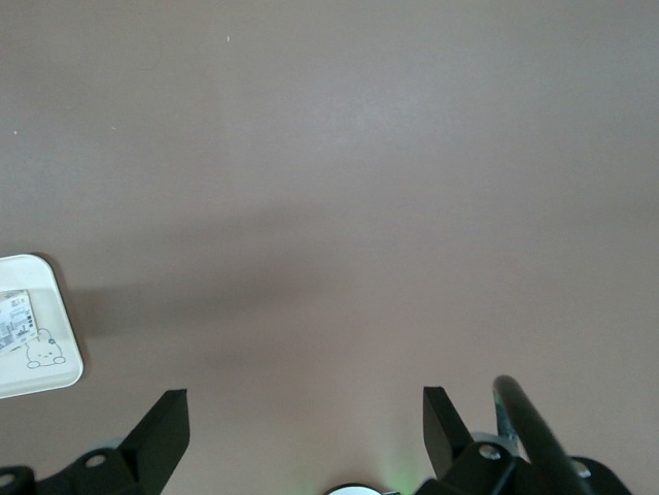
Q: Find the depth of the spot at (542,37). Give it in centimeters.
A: 55.6 centimeters.
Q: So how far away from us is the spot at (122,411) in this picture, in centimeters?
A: 65.6 centimeters.
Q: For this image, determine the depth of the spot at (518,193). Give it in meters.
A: 0.605 meters.
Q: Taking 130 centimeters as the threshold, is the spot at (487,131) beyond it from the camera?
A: No.
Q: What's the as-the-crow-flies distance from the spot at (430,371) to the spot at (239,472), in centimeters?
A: 37.9 centimeters.
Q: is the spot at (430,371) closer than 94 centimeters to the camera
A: Yes.
